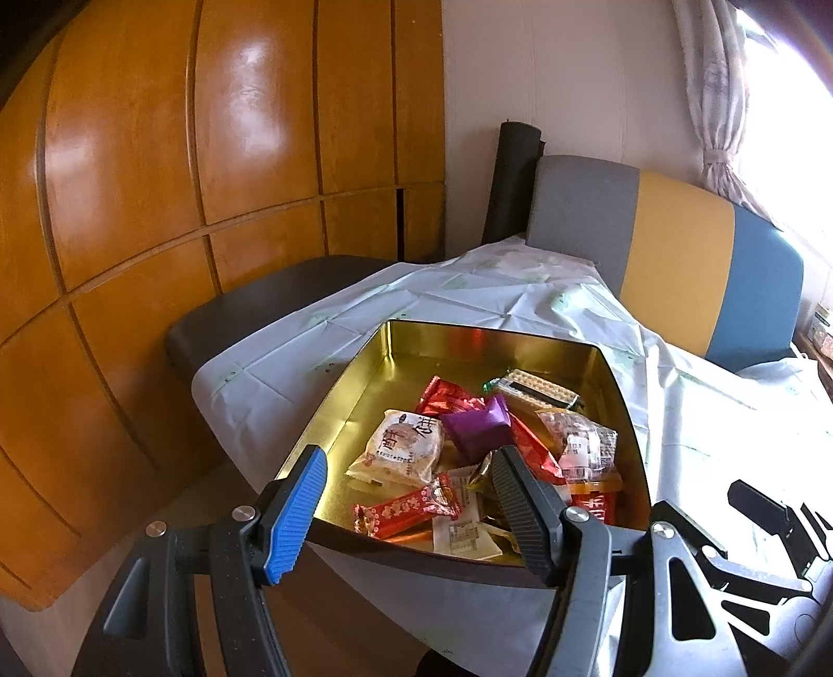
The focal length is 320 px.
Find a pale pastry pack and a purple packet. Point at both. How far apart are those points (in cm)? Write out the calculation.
Pale pastry pack: pixel (404, 443), depth ~ 27.3 cm
Purple packet: pixel (477, 425), depth ~ 27.3 cm
Difference across the image ~ 6.6 cm
Depth difference = 27.3 - 27.3 = 0.0 cm
Straight-line distance = sqrt(difference across the image**2 + depth difference**2) = sqrt(6.6**2 + 0.0**2) = 6.6 cm
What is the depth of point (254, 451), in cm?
30.2
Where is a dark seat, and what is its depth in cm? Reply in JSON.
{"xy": [271, 308], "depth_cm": 58.5}
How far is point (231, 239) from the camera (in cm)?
67.8
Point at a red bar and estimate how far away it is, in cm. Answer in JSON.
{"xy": [406, 513], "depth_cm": 21.4}
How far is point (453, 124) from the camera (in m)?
1.184
